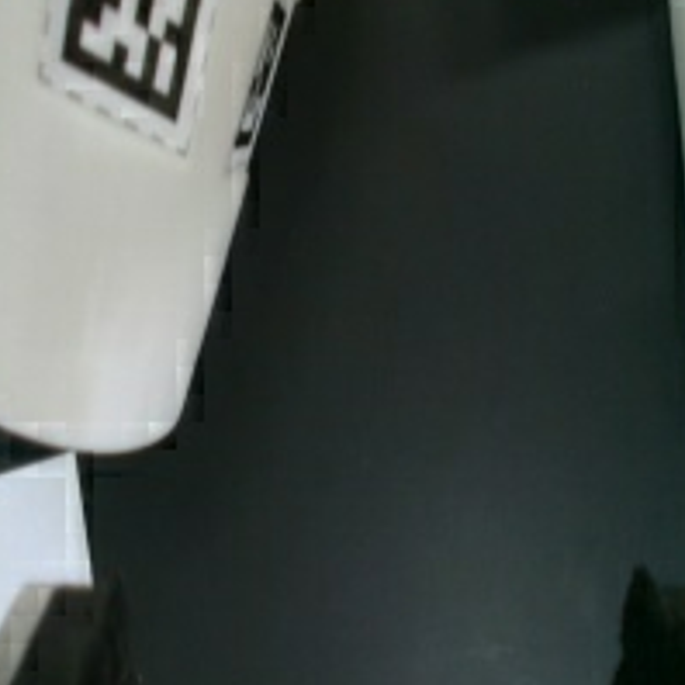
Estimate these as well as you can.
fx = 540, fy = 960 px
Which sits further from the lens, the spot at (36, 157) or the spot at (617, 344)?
The spot at (617, 344)
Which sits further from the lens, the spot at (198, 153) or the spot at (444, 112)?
The spot at (444, 112)
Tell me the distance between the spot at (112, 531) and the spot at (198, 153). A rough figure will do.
4 inches
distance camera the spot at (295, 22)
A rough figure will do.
6 inches
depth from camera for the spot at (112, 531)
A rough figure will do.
7 inches
